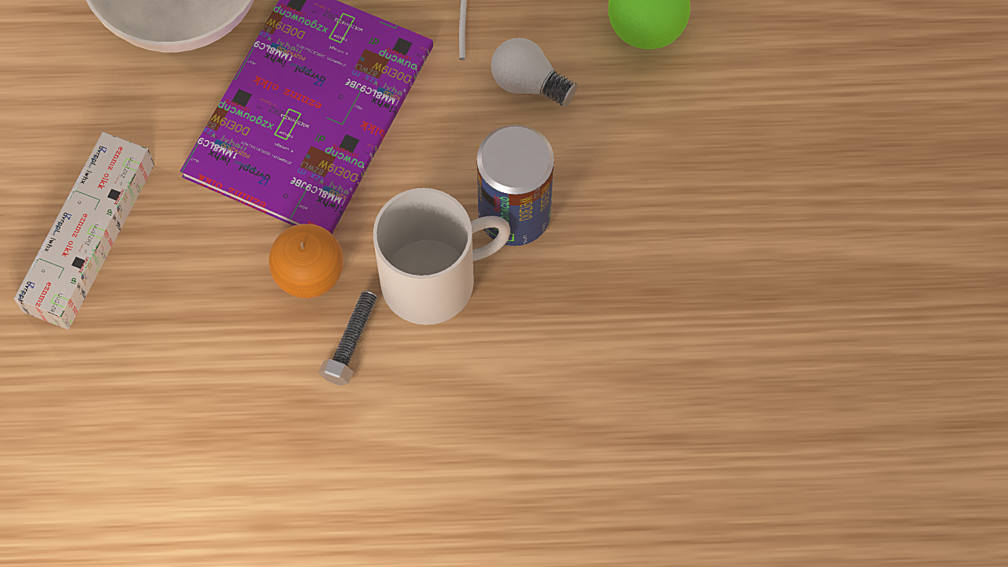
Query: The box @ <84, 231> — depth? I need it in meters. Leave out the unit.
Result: 1.69
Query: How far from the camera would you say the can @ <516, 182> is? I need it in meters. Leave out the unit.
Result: 1.61
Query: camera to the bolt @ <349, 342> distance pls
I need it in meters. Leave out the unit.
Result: 1.67
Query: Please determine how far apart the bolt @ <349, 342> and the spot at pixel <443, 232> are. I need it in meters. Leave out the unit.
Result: 0.13
